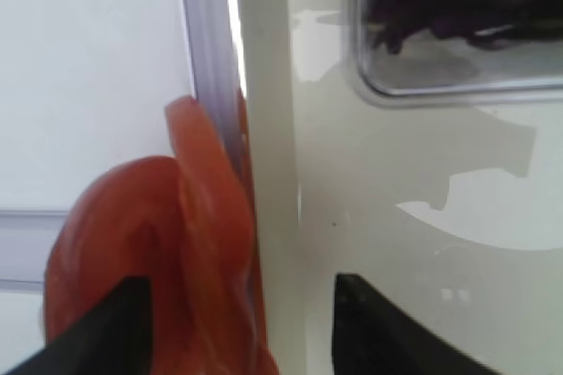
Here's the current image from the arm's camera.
Need the left-right offset of the upright slices at 183,312 wrt the fingertips.

17 millimetres left

In the camera's picture, would you move the gripper up or down to point at the upright slices at 183,312?
(A) up
(B) down

(B)

Determine the axial distance between the fingertips and the upright slices at 183,312.
(A) 19 millimetres
(B) 37 millimetres

(A)

